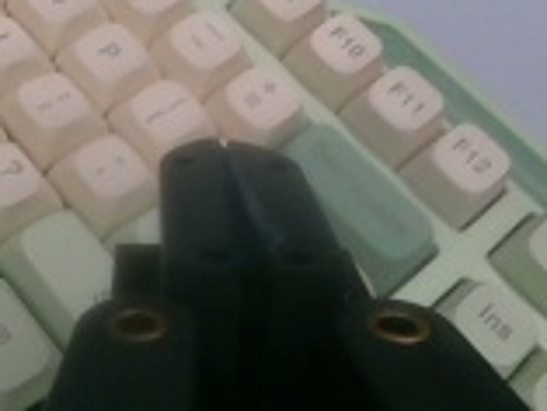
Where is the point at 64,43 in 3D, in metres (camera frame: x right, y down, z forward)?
(-0.046, -0.036, 0.161)

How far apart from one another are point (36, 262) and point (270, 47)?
3.14 inches

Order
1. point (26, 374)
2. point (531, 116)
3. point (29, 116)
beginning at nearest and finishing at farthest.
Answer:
point (26, 374), point (29, 116), point (531, 116)

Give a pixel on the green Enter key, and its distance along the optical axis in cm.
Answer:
[357,200], 15.6 cm

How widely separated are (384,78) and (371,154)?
0.059 ft

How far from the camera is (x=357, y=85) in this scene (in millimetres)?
175

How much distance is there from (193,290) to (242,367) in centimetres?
1.0

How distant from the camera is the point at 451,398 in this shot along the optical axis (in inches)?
2.57

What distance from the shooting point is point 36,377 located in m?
0.12

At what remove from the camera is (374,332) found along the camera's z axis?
0.07 m

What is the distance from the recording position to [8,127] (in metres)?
0.15

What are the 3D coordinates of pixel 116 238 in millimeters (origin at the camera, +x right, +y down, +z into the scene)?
(-30, 6, 139)

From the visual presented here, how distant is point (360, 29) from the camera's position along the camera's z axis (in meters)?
0.18

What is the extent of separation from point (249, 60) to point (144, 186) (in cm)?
4.3

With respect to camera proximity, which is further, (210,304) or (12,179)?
(12,179)

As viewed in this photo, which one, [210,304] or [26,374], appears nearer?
[210,304]

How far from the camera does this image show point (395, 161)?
0.558 feet

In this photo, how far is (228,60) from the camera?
0.17 meters
